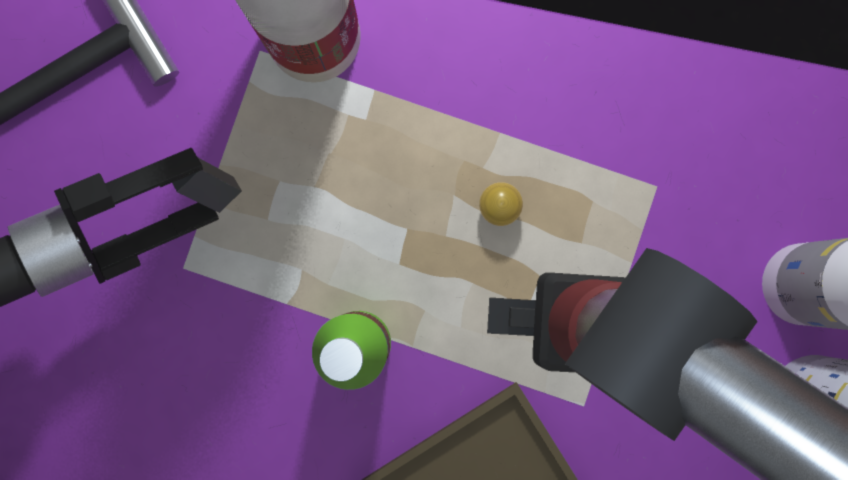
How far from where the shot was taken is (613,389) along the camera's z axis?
1.577 feet

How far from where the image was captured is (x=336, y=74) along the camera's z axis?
3.303 feet

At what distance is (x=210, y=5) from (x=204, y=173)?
0.672 feet

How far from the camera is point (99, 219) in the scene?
1.01 metres

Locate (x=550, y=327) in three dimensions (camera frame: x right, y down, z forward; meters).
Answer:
(0.073, 0.050, 0.625)

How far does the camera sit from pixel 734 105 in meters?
1.02

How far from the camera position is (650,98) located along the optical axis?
1015 millimetres

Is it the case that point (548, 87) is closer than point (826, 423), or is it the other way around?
point (826, 423)

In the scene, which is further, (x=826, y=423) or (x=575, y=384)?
(x=575, y=384)

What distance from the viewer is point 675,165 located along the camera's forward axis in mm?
1013

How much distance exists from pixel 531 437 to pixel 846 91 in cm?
43.7

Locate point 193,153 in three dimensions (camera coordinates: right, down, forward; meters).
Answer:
(-0.190, -0.071, 0.894)

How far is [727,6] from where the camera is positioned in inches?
62.98

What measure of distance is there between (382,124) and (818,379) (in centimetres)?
44.4

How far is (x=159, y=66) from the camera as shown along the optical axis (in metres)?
0.99

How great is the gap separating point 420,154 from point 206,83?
0.691ft

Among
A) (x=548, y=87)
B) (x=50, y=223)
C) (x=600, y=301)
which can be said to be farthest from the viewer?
(x=548, y=87)
